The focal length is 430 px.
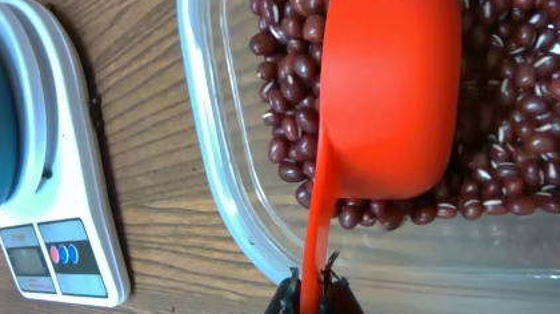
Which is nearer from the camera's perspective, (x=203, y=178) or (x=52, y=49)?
(x=203, y=178)

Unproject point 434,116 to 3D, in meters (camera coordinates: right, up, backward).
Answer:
(0.034, 0.009, -0.092)

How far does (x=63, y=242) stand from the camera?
1.023 feet

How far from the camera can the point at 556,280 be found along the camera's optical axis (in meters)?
0.134

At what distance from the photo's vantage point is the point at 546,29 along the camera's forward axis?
10.5 centimetres

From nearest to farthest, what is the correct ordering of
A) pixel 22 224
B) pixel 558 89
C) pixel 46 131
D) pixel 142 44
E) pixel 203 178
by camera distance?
pixel 558 89 < pixel 203 178 < pixel 142 44 < pixel 46 131 < pixel 22 224

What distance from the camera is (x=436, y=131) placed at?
9.4cm

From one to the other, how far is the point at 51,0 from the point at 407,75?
31.5 centimetres

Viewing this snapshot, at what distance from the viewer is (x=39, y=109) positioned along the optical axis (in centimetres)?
27.8

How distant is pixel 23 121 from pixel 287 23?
21.9cm

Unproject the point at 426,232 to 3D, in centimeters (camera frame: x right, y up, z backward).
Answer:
(5.6, -2.9, -16.1)

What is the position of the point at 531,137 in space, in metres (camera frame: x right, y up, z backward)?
(0.065, 0.005, -0.105)

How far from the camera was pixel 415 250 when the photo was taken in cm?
16.6

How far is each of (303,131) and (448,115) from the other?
1.79 inches

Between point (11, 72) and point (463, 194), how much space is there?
10.82 inches

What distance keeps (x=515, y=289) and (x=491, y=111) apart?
7.0 centimetres

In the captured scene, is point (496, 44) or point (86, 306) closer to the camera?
point (496, 44)

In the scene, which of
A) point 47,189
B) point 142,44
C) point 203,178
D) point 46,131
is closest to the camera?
point 203,178

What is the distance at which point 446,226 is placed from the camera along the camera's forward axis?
156 millimetres

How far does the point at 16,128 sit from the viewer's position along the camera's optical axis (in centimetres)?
28.1

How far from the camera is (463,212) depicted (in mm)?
118

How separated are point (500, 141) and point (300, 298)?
0.071 m
